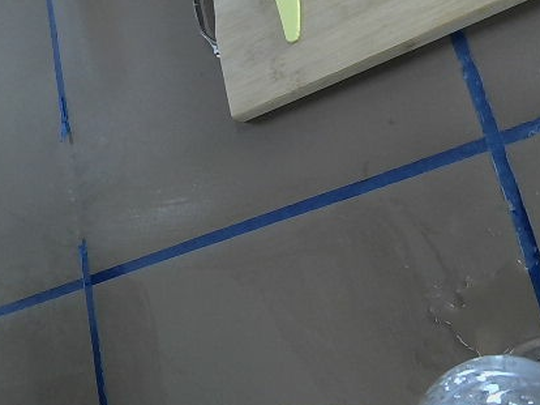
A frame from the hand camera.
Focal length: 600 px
How far away does the point at (97, 269) sit from the point where this was shot?
Answer: about 0.593 m
Which lies at a shorter distance from the camera: the point at (131, 154) or the point at (389, 341)?
Answer: the point at (389, 341)
Report the point-to-point distance between the point at (188, 307) and the point at (97, 269).
Answer: about 0.120 m
The point at (131, 154) from the point at (260, 154), distance?
Answer: about 0.149 m
does the point at (376, 132) sit closer to the lens than the point at (82, 103) does
Write 1 for yes and 0 for no.
Answer: 1
Depth reading at the point at (260, 154)?
Answer: about 0.502 m
